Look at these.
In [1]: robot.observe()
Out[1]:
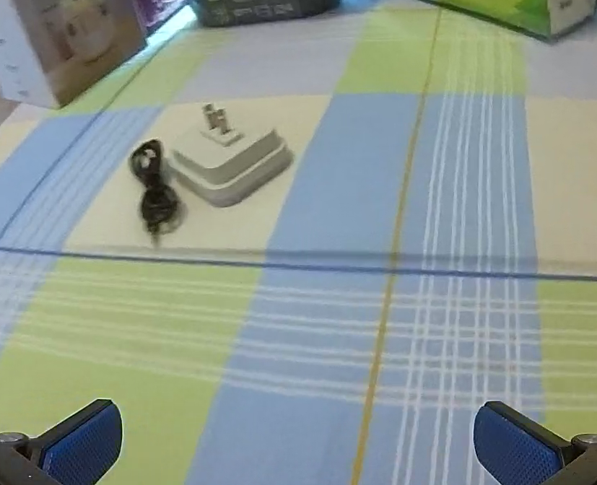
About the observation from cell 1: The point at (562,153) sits 31.5 cm from the camera.
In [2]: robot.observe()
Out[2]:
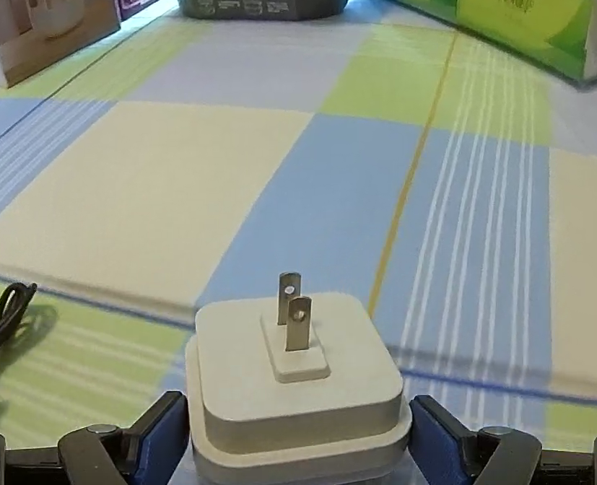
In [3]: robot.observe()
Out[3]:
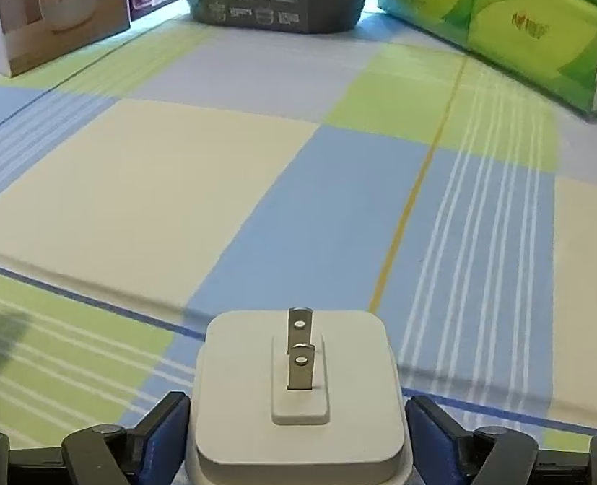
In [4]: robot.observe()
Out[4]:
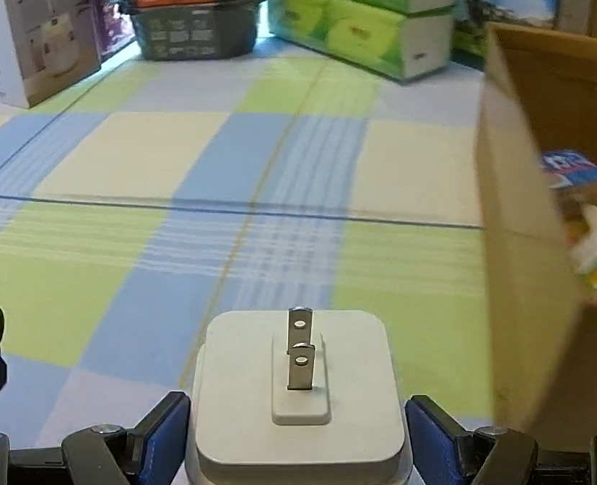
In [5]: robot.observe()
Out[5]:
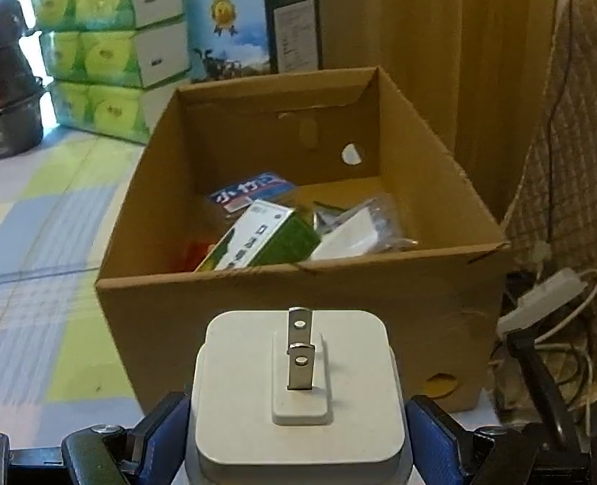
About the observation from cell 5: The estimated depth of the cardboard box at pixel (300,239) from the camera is 33.5 cm.
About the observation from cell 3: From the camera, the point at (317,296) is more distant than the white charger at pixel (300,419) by 10.0 cm.
